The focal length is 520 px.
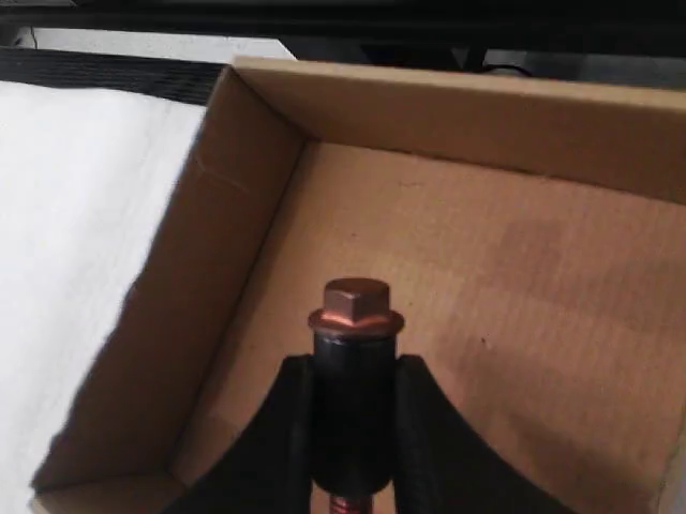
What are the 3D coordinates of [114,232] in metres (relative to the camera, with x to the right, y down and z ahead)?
(-0.111, -0.001, 0.251)

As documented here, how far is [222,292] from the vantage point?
20.0cm

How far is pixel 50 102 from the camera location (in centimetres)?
31.5

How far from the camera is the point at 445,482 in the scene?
7.4 centimetres

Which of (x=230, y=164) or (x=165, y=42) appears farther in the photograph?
(x=165, y=42)

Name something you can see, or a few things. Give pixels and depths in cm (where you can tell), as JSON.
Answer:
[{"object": "bolt", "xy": [356, 308], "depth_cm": 10.4}, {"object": "cardboard box", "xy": [504, 112]}, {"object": "black sleeve", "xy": [354, 391], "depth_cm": 10.4}]

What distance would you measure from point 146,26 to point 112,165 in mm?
84

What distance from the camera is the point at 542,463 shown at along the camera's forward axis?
0.143 m

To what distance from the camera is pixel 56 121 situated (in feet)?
1.000

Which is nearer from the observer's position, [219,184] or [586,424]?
[586,424]

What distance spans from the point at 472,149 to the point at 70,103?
24.7cm

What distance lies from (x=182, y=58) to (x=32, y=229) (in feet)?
0.395

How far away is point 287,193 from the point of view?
0.691 ft

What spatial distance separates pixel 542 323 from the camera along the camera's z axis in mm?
153

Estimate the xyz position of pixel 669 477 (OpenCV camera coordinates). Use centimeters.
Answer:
(7.8, 5.9, 13.0)

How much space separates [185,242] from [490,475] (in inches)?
5.27

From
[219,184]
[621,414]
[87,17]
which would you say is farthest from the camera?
[87,17]

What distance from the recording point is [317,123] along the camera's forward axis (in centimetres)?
19.3
